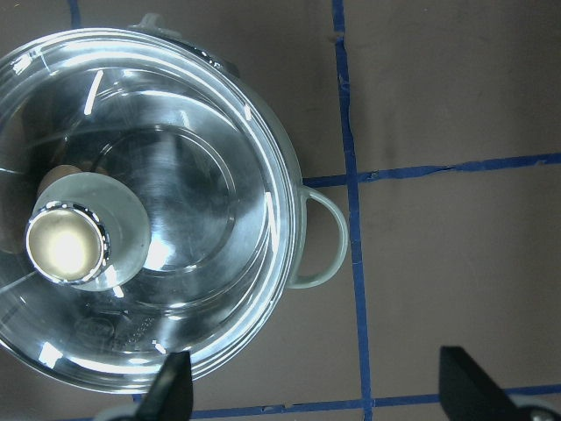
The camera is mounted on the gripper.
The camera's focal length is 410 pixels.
Could you tell me how far to the left or right the lid at pixel (x=121, y=105) is from the fingers? Measure in cm. No need to be exact. Reply in plain English.
My estimate is 14 cm left.
The lid at pixel (x=121, y=105): how far in front of the fingers, along the direction the hand points? Measure in cm. No need to be exact. Reply in plain English.
About 17 cm.
